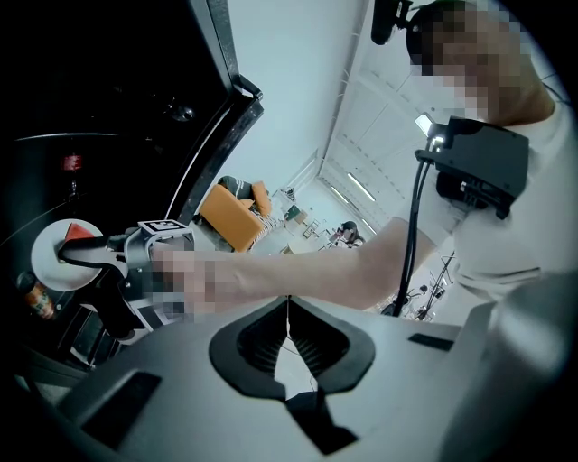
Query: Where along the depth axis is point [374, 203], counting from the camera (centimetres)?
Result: Approx. 356.9 centimetres.
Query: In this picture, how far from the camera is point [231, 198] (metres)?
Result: Approx. 1.233 metres.
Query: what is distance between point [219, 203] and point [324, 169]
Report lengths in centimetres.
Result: Approx. 329.9 centimetres.
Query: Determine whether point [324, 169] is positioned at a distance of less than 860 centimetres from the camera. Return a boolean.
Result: True
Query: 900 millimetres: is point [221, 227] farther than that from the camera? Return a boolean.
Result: True
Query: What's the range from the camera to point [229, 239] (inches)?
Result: Approx. 50.9 inches.
